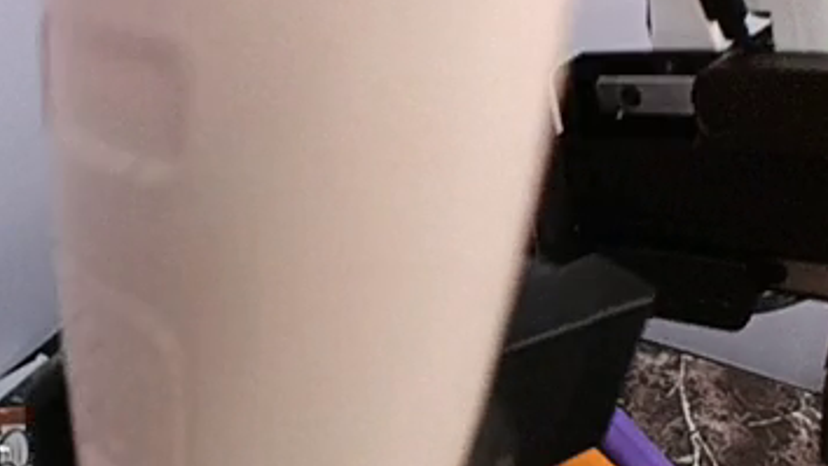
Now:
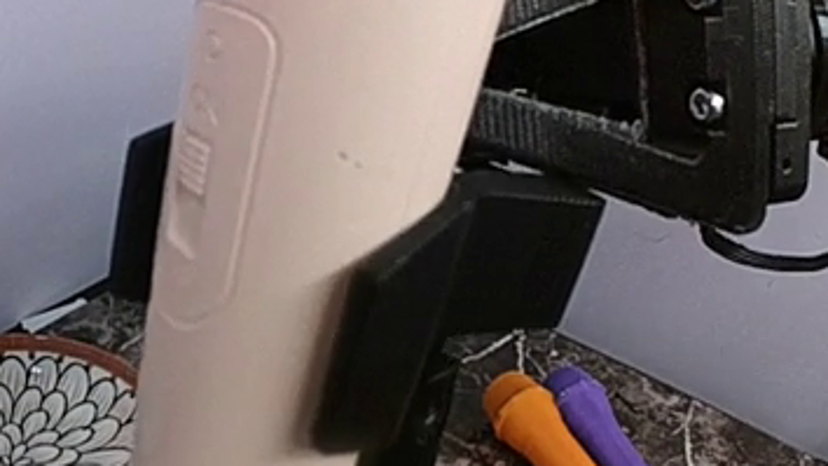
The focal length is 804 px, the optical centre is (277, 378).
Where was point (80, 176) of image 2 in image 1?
[18, 231]
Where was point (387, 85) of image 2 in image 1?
moved
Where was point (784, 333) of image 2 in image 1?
hidden
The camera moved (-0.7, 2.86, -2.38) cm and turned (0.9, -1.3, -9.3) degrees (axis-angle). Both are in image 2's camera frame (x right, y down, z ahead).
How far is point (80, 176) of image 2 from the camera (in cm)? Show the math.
In image 1: (18, 231)
Lens distortion: too large to triangulate
Depth ≈ 62.1 cm
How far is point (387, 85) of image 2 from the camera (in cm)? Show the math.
In image 1: it moved, so can't triangulate
Depth ≈ 8.1 cm
